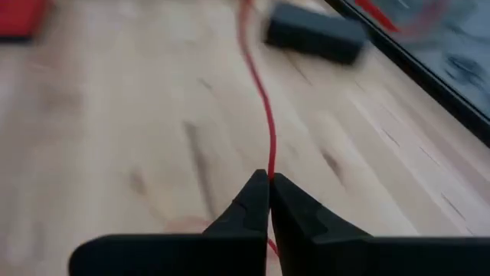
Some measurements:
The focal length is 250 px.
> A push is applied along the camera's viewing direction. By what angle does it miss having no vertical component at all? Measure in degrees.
50 deg
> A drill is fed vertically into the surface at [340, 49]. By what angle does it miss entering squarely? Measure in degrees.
82 deg
